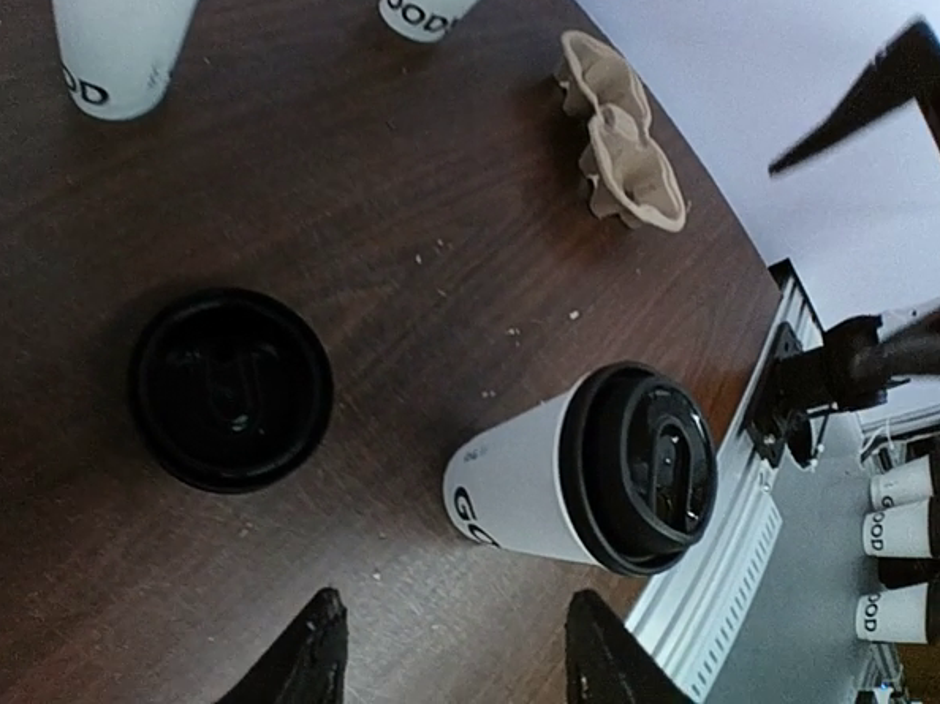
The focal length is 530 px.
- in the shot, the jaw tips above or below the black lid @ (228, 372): below
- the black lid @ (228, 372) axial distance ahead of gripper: 13.4 cm
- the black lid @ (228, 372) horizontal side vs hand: left
